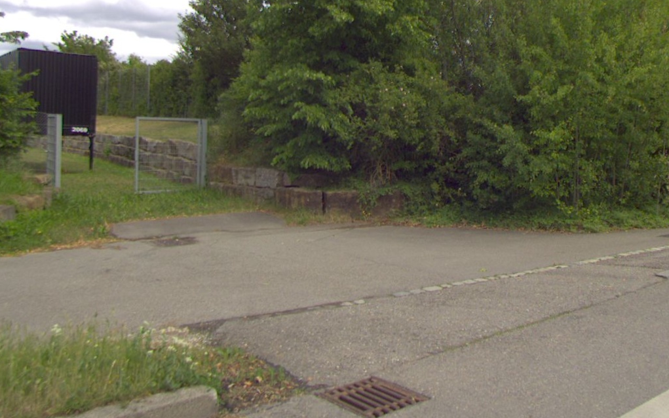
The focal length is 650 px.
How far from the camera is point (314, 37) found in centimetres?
1512

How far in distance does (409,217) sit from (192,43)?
17.6m

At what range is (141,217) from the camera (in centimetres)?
1263

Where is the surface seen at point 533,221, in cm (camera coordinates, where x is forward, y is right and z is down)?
(1304, 397, 22)

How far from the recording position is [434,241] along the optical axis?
36.3 ft

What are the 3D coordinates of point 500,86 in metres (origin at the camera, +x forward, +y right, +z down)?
(13.15, 3.43, -2.41)

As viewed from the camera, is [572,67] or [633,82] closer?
[572,67]

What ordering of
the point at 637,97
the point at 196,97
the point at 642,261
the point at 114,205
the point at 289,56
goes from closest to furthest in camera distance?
1. the point at 642,261
2. the point at 637,97
3. the point at 114,205
4. the point at 289,56
5. the point at 196,97

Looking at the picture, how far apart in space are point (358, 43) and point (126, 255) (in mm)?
9334

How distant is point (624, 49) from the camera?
12.4 metres

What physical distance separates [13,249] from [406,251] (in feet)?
19.2

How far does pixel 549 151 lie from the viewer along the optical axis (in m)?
13.0

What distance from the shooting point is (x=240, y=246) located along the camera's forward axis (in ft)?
34.3

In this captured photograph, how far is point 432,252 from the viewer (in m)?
10.0

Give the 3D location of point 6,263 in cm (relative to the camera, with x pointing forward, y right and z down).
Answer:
(887, -439, 69)

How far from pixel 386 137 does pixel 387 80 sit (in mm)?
1210

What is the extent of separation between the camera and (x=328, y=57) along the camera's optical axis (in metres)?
14.6

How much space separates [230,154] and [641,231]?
998 centimetres

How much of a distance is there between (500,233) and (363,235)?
2518 mm

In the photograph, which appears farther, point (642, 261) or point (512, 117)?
point (512, 117)

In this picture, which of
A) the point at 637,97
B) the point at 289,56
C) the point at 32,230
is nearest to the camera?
the point at 32,230

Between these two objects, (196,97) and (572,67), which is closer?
(572,67)

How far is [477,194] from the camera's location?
1326 cm
